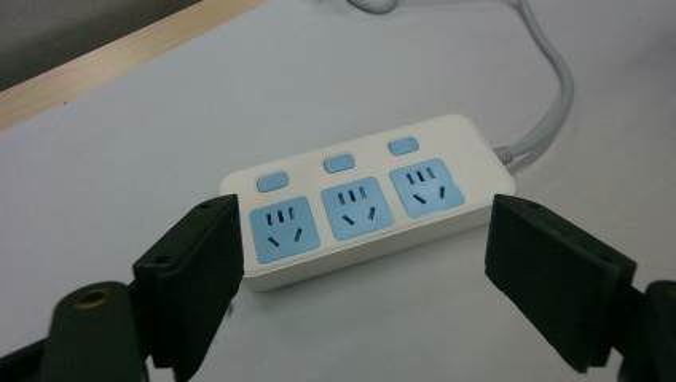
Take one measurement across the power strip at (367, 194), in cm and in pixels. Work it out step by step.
Real size ≈ 7.2 cm
Edges: (352, 142), (385, 252)
Size in pixels = √((385 − 352)² + (252 − 142)²) = 115 px
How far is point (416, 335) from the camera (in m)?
0.186
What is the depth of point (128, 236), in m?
0.227
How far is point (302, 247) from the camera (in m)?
0.184
